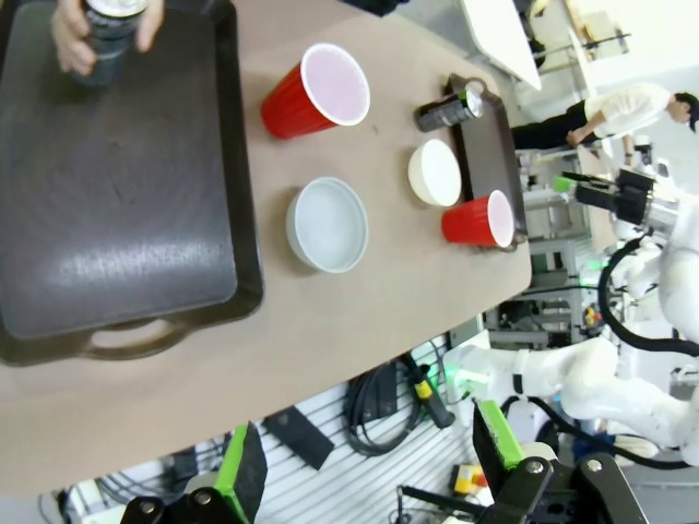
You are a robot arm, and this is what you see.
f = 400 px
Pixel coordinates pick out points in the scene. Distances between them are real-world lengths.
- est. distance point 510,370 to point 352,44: 999 millimeters
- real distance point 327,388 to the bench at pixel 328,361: 38 millimeters
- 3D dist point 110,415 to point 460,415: 1023 millimeters
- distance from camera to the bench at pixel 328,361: 544 millimeters
